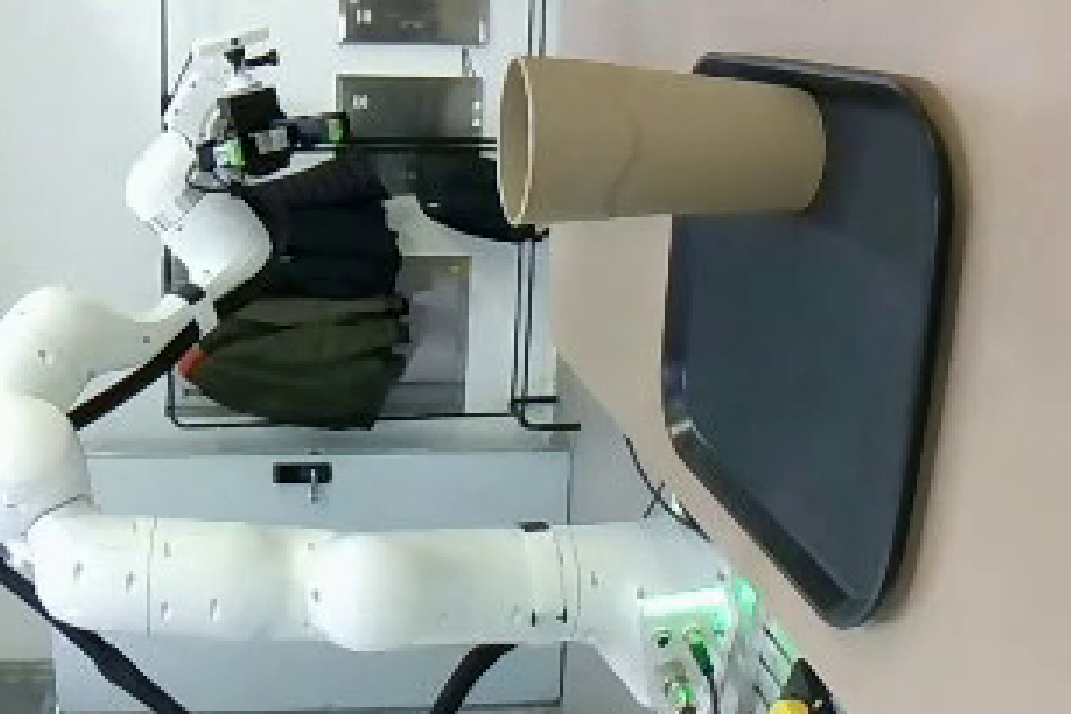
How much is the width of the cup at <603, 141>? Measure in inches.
Around 3 in
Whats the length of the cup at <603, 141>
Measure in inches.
Around 7 in
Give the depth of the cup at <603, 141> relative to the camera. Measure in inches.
Around 23 in
